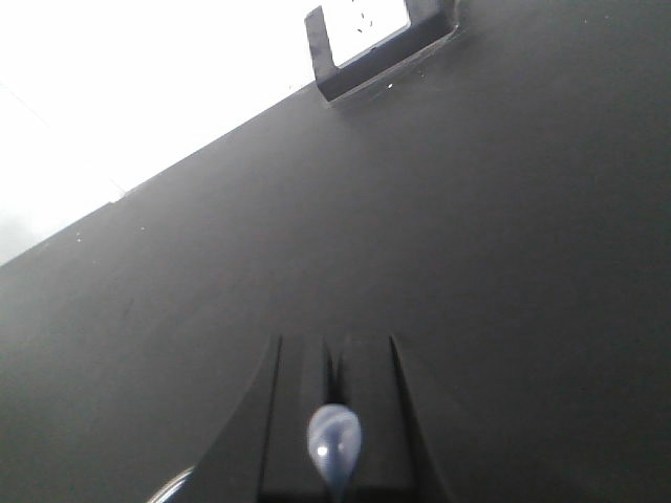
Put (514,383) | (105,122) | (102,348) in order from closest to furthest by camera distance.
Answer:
(514,383)
(102,348)
(105,122)

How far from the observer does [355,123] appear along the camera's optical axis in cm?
45.5

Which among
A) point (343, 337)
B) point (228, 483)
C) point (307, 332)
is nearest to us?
point (228, 483)

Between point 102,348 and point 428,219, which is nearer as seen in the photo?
point 428,219

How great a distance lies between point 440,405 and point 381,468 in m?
0.015

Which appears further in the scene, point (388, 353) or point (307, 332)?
point (307, 332)

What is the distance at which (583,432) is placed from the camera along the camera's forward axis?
176 millimetres

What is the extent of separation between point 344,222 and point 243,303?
9.3cm

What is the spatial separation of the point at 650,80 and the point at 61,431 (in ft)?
1.509

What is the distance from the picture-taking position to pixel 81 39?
623 mm

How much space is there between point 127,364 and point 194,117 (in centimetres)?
37.1

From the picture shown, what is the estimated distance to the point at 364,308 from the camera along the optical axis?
288mm

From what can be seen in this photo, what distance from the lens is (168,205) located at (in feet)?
2.059

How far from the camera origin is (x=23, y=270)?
86.2 cm

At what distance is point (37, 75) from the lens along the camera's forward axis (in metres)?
0.671

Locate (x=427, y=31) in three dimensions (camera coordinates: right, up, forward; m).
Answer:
(0.081, 0.183, 0.462)

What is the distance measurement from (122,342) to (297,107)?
0.307 meters

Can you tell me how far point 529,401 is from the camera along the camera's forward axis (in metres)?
0.195

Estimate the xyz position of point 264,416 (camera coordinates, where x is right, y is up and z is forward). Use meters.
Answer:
(-0.012, -0.030, 0.085)

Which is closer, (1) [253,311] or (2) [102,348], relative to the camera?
(1) [253,311]

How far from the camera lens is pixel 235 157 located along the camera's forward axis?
1.953 ft

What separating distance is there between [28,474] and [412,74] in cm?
43.8

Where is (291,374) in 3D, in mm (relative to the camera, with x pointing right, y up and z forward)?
(-8, -26, 97)
